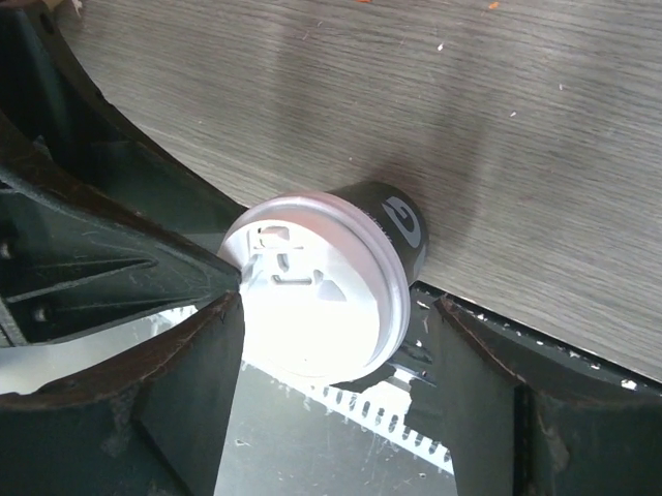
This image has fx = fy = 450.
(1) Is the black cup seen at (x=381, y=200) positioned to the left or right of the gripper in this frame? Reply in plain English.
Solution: Right!
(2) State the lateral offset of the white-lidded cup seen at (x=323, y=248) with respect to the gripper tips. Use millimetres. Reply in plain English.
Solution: Roughly 5 millimeters left.
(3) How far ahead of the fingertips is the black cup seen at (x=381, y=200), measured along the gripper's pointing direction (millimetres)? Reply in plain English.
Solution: Looks like 80 millimeters.
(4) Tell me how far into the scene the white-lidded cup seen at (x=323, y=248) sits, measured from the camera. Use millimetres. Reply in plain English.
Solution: The camera is 166 millimeters from the white-lidded cup seen at (x=323, y=248).
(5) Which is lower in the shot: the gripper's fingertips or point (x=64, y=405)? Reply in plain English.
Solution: In the shot, point (x=64, y=405) appears lower than the gripper's fingertips.
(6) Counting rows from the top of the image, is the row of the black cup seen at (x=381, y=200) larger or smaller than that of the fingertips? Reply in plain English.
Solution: The row number is smaller for the black cup seen at (x=381, y=200).
